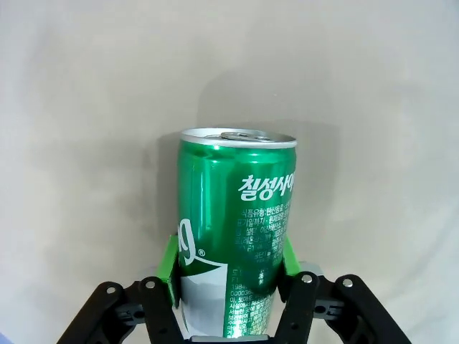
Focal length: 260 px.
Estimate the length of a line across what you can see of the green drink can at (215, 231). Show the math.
Actual span ≈ 4.7 cm
Endpoints: (178, 230), (284, 235)
Apparent span = √((284 − 178)² + (235 − 230)²) = 106 px
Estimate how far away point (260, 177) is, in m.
0.096
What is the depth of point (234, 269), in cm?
10.4
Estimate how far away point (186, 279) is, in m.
0.114
